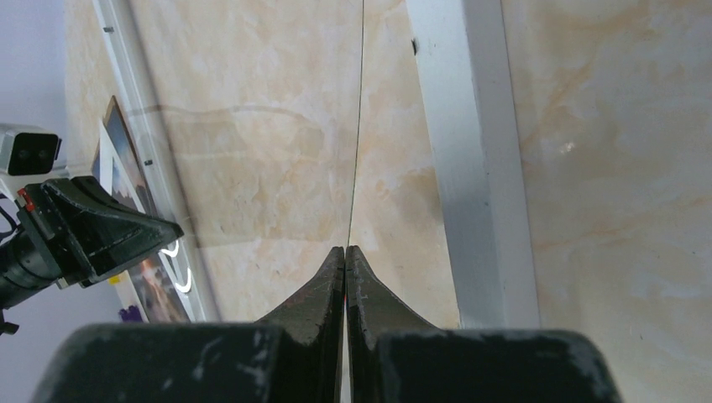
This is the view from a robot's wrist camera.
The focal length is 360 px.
**Question:** Work out how far the spot at pixel column 39, row 220 is from the camera's viewpoint. In cm, please. Round it. Answer in JSON.
**Answer:** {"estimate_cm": 31}

**Question:** Which would the camera see as farther away: the spot at pixel column 410, row 225 or the spot at pixel column 628, row 366? Answer in JSON.
**Answer:** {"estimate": "spot at pixel column 410, row 225"}

**Question:** Estimate the distance from the camera to the spot at pixel column 422, row 39. In cm, please. Round it. Answer in JSON.
**Answer:** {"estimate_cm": 11}

**Question:** In terms of depth, which comes first from the camera: the spot at pixel column 547, row 204 or the spot at pixel column 628, row 37? Answer in JSON.
**Answer:** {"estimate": "spot at pixel column 628, row 37"}

**Question:** Estimate the camera's range to the spot at pixel column 457, row 16. In cm, please. Round it. Answer in JSON.
**Answer:** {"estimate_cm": 11}

**Question:** What distance is there between the spot at pixel column 39, row 220 and the spot at pixel column 457, row 16? In cm, please. Round it. Answer in JSON.
**Answer:** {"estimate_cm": 37}

